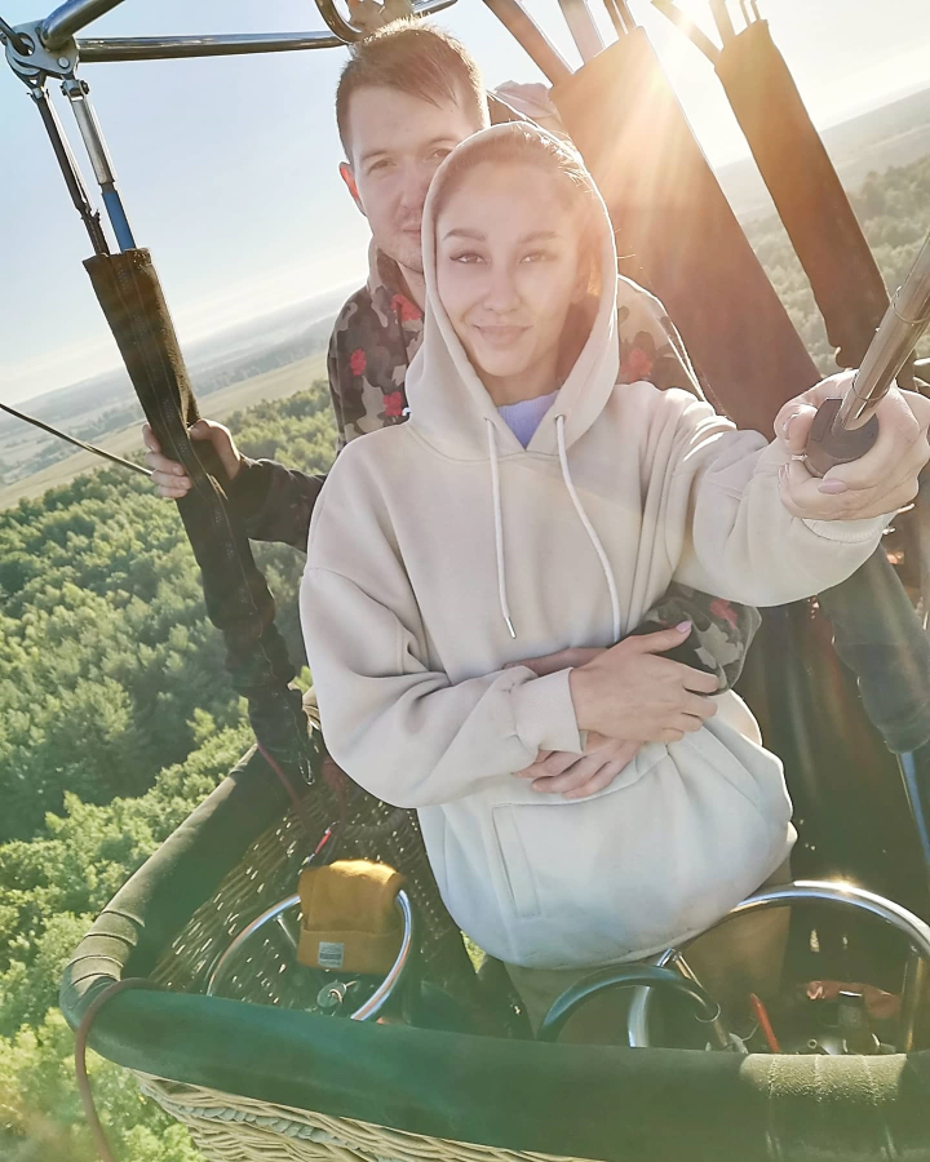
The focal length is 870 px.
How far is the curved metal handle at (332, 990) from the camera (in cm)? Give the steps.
Opposite edges: (220, 956), (410, 956)
Real size ≈ 12.5 cm
Size in pixels = 410 − 220 = 190 px
Depth = focal length × real size / size in pixels = 870 × 12.5 / 190 = 57.2 cm
